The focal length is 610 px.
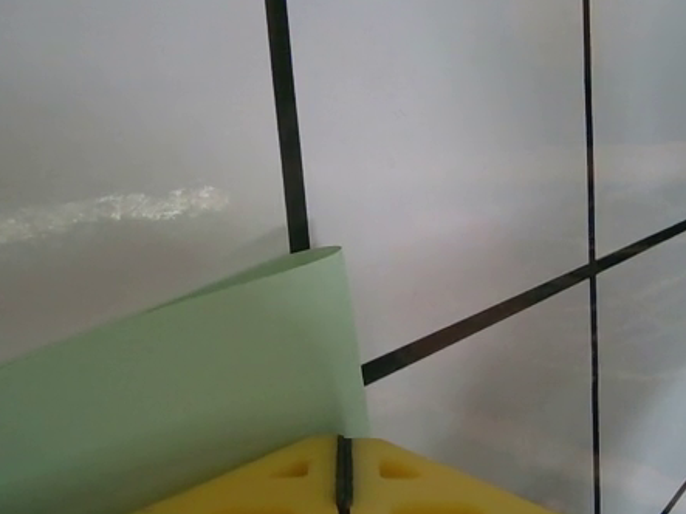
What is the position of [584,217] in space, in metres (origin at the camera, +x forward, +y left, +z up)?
(0.159, -0.062, 0.010)

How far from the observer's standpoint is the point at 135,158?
0.241 ft

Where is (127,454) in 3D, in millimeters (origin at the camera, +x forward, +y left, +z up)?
(74, 26, -24)

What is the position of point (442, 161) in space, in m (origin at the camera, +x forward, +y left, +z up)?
(0.115, -0.019, 0.018)

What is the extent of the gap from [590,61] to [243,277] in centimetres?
11.7

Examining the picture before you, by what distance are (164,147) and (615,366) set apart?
15.2 centimetres

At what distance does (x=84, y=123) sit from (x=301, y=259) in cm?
3.6

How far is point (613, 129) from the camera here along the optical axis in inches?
6.62

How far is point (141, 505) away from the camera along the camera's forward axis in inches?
3.02

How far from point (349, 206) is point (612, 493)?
0.141m

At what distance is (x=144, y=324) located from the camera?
0.074 m

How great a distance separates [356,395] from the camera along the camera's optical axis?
0.329 feet

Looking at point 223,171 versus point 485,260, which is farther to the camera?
point 485,260

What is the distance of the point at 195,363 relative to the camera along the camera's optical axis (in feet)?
0.260

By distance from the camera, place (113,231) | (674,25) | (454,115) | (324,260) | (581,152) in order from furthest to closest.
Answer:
(674,25) > (581,152) > (454,115) > (324,260) > (113,231)

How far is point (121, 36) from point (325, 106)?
0.033m

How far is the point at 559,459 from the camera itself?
15.8 centimetres

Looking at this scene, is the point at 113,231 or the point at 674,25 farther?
the point at 674,25

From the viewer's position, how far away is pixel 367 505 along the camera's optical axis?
0.070 meters

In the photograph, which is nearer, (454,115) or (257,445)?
(257,445)

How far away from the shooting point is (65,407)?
0.068 metres

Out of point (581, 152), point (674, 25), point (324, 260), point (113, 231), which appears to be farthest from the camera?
point (674, 25)

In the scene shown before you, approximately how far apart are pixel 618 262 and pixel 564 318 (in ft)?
0.113
